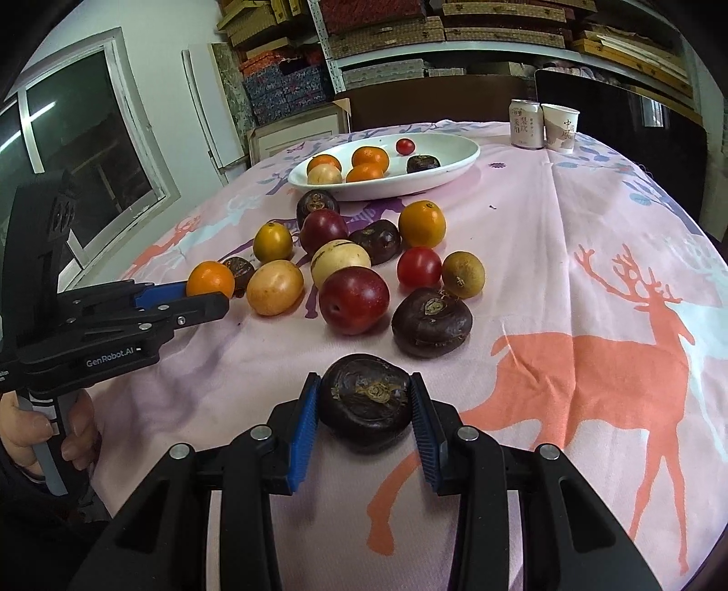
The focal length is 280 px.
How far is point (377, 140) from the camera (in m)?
0.425
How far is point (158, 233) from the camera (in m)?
1.050
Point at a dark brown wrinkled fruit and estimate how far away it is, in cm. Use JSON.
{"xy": [431, 323], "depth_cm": 13.5}
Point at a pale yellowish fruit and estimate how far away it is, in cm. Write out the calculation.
Pixel: (337, 255)
Edge pixels: (310, 271), (363, 248)
Apparent size = √((363 − 310)² + (271 − 248)²) = 58 px
Actual size ≈ 3.8 cm
Distance from the camera = focal length × actual size / apparent size = 280 × 3.8 / 58 = 18.3 cm
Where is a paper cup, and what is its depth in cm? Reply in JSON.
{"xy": [559, 120], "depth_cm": 30.2}
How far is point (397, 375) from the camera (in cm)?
11.2
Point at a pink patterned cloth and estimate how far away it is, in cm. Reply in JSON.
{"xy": [582, 353], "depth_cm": 11.7}
